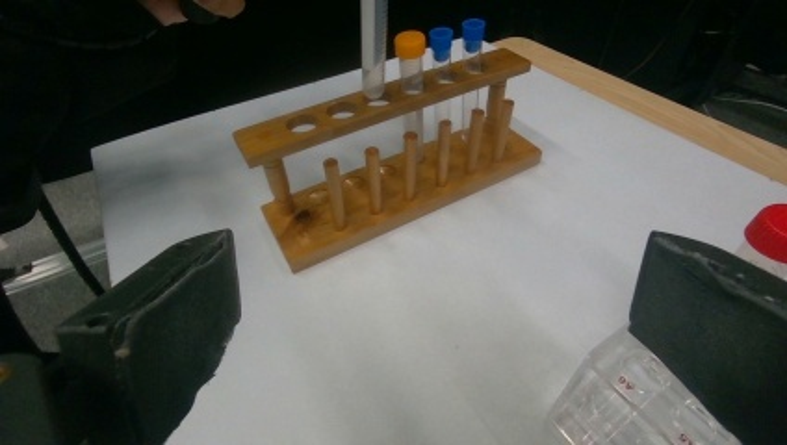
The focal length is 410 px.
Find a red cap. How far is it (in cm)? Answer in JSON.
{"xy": [765, 228], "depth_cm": 14.1}
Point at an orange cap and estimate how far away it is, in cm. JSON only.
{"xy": [411, 39], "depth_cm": 26.9}
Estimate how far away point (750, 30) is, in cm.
130.3
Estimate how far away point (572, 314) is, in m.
0.259
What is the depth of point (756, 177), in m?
0.345
